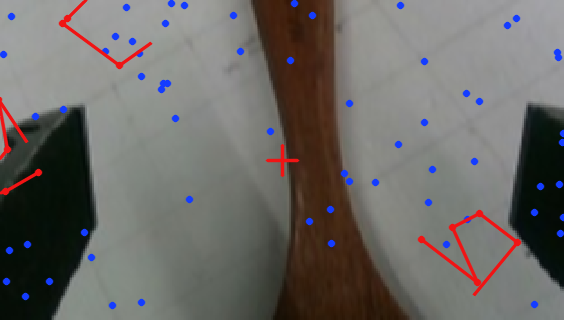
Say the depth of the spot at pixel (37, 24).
approximately 15.9 centimeters
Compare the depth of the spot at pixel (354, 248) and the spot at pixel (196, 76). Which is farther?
the spot at pixel (196, 76)
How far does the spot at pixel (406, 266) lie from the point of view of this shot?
approximately 12.7 centimeters
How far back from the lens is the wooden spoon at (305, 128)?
approximately 13.0 centimeters
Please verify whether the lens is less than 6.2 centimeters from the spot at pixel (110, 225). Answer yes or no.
no
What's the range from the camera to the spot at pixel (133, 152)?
approximately 14.4 centimeters
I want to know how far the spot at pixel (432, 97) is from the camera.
approximately 13.6 centimeters
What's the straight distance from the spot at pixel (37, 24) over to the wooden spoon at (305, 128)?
approximately 8.9 centimeters
